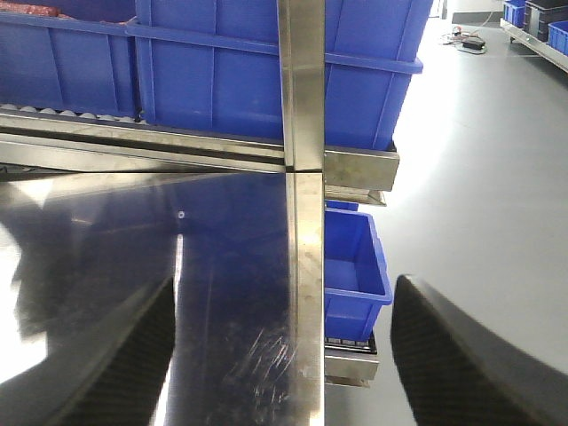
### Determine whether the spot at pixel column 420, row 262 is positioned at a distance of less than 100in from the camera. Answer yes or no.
Yes

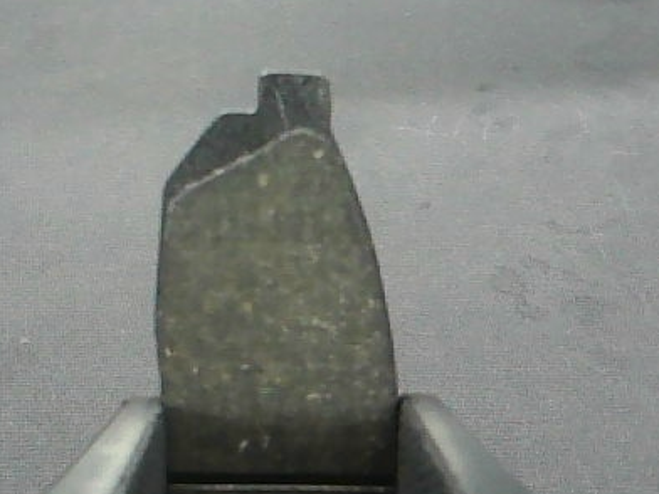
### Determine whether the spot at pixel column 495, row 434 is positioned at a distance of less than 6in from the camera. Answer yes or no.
No

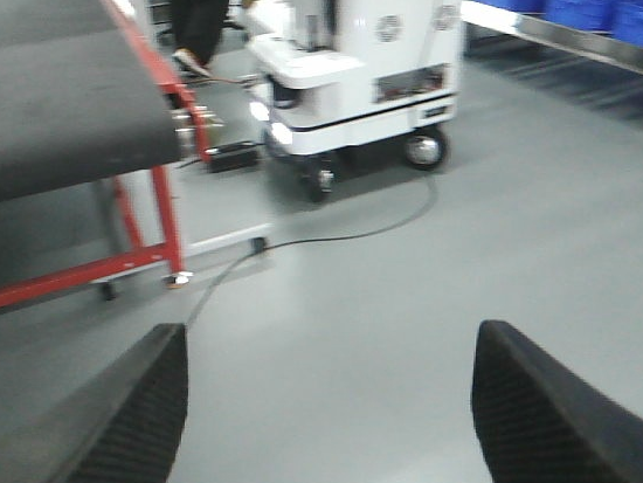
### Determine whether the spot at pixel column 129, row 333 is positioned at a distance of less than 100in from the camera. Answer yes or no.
Yes

